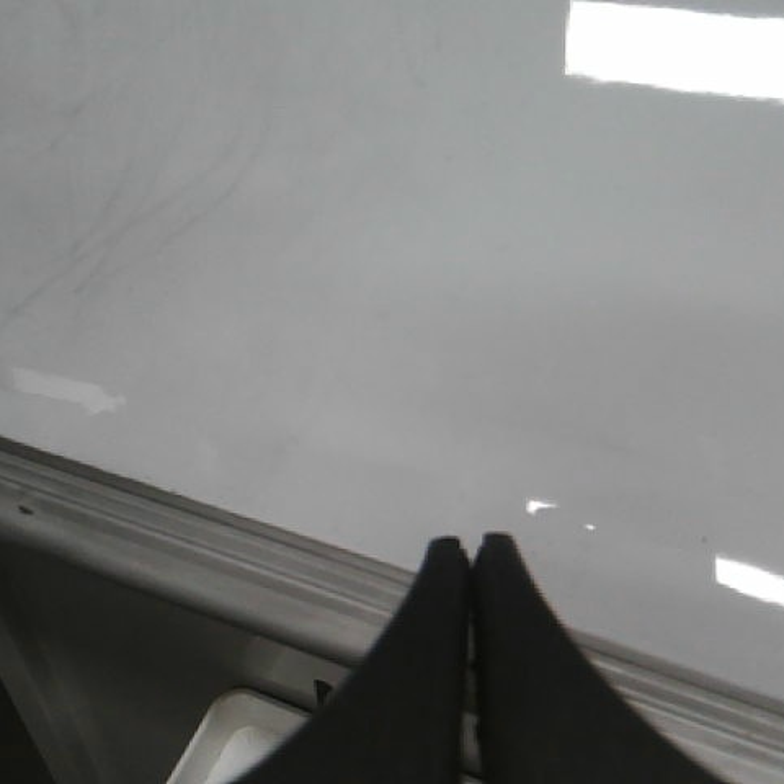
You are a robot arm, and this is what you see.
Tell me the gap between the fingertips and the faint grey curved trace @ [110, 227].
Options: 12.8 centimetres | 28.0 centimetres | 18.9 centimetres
12.8 centimetres
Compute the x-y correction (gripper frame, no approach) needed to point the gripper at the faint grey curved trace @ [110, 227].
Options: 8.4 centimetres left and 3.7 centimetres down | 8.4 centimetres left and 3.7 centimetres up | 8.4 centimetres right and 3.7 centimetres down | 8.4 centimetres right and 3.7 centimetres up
8.4 centimetres left and 3.7 centimetres up
